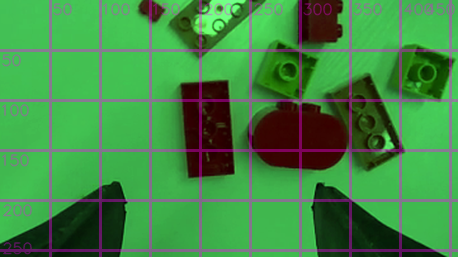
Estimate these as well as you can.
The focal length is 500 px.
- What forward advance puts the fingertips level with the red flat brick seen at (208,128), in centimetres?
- Something like 13.7 centimetres.
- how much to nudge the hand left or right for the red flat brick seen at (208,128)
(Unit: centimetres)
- 1.3 centimetres to the left to line up with the red flat brick seen at (208,128).
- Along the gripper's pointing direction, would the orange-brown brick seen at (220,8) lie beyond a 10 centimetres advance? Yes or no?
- Yes.
